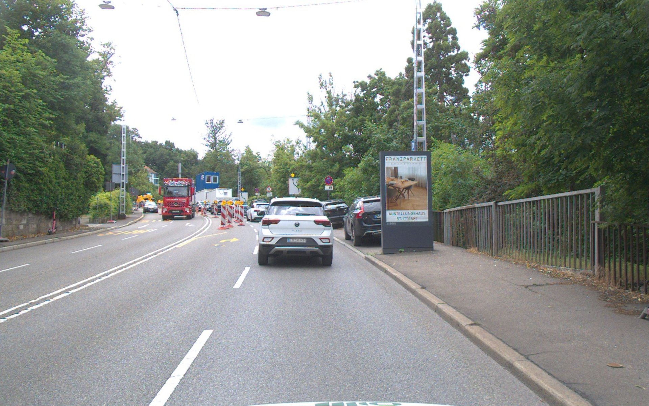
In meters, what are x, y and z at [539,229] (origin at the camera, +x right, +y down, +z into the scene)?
(4.23, 0.56, 10.98)

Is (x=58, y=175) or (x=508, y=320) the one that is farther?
(x=58, y=175)

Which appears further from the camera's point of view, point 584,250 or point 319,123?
point 319,123

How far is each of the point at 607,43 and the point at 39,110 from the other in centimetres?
2324

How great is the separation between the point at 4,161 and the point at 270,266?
1477 centimetres

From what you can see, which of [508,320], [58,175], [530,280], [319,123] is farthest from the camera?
[319,123]

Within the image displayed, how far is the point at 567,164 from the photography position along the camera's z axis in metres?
7.68

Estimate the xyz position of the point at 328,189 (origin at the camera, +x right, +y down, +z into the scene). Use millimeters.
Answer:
(-154, -750, 44173)

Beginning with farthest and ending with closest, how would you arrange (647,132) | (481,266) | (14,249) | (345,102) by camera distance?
(345,102) → (14,249) → (481,266) → (647,132)

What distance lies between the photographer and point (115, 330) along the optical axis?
6.45 m

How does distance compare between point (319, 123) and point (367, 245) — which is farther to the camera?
point (319, 123)

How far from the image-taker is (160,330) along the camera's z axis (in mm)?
6457

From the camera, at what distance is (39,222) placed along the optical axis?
25745mm

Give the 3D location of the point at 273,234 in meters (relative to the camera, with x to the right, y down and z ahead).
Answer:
(-1.24, 0.73, 11.98)

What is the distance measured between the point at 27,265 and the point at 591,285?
1298cm

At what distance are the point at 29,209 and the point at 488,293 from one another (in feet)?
74.5

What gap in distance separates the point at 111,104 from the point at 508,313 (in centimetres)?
7187

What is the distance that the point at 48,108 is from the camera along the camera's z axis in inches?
979

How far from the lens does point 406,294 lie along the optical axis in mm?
9045

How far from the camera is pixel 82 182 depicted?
30128 millimetres

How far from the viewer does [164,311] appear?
759 centimetres

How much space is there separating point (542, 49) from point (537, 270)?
402cm

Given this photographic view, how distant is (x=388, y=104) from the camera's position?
151 ft
